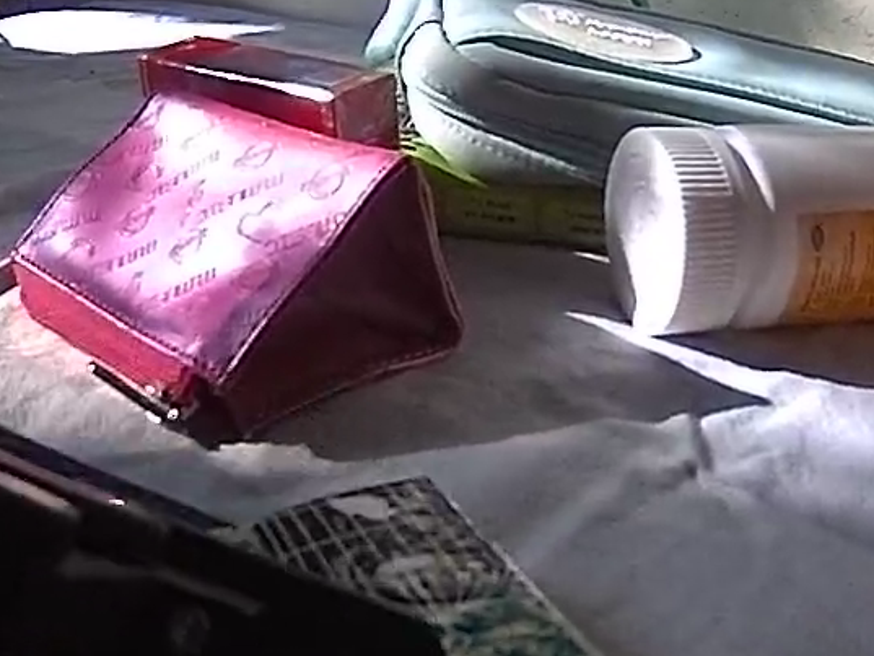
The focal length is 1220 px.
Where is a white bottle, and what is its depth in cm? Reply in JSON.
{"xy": [726, 227], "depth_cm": 26.6}
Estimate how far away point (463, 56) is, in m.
0.318
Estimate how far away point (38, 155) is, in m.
0.433
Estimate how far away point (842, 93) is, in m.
0.355
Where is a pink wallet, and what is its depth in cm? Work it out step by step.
Position in the image: (230, 264)
Endpoints: (143, 401), (364, 145)
Apparent size = √((364 - 143)² + (401 - 145)²) = 338 px
Actual size ≈ 7.4 cm
Depth = focal length · actual size / apparent size = 1220 · 7.4 / 338 = 26.7 cm
